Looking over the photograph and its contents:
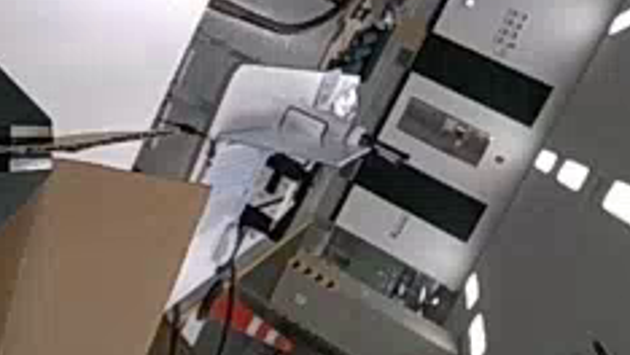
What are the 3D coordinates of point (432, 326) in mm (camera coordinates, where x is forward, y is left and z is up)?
(8478, -1649, -2117)

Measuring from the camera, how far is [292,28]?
124.6 cm

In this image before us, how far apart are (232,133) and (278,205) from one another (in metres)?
0.34

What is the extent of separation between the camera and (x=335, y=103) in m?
1.87

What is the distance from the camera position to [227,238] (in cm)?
148.2

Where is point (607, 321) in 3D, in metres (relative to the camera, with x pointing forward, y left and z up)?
(4.328, -2.091, -1.031)

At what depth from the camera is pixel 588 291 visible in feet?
16.22

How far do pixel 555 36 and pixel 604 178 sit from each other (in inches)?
157.65

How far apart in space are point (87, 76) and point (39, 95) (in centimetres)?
4.7

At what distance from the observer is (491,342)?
22.798ft

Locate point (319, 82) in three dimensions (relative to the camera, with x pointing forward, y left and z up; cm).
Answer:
(161.8, -0.9, 26.8)

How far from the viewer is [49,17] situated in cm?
36.8

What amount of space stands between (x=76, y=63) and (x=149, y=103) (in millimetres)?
125

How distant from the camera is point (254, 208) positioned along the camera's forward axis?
4.850ft

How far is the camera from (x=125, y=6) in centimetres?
43.3

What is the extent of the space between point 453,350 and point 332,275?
1.90 metres

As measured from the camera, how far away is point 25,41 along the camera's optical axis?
0.36m
